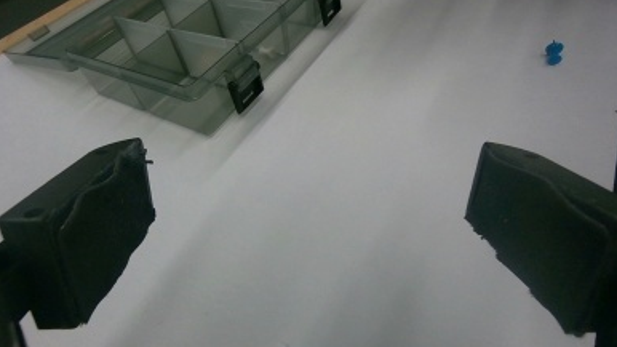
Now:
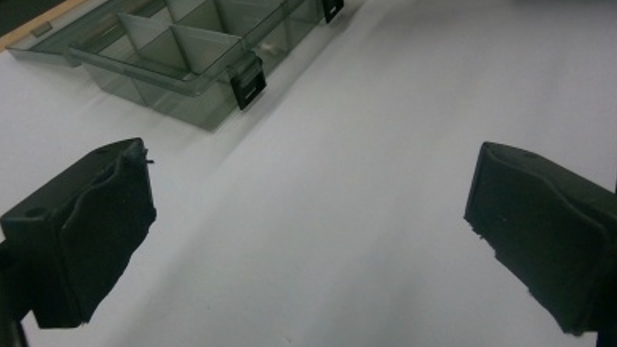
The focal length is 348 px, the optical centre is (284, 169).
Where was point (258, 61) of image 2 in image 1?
[255, 65]
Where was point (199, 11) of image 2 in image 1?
[196, 15]
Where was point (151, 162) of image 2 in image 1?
[150, 162]
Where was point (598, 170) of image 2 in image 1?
[596, 174]
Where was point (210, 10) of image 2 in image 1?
[207, 14]
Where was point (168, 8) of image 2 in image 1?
[166, 12]
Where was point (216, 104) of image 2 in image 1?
[214, 108]
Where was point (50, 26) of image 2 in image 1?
[47, 29]
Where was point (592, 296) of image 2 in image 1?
on the gripper
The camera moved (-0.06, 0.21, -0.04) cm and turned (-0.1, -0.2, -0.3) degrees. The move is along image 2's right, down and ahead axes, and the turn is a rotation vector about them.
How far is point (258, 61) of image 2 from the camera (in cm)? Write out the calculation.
Same point in image 1: (255, 65)
Lens distortion: small
Without the rotation = (255, 65) rotated by (0.1, 0.2, 0.3) degrees = (257, 64)
Shift in y = 64 - 61 = 3 px, too small to triangulate
Depth by eye ≈ 22.3 cm
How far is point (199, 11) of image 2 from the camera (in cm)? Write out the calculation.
Same point in image 1: (196, 15)
Lens distortion: small
Without the rotation = (196, 15) rotated by (0.1, 0.2, 0.3) degrees = (198, 14)
Shift in y = 14 - 11 = 3 px, too small to triangulate
Depth by eye ≈ 25.8 cm
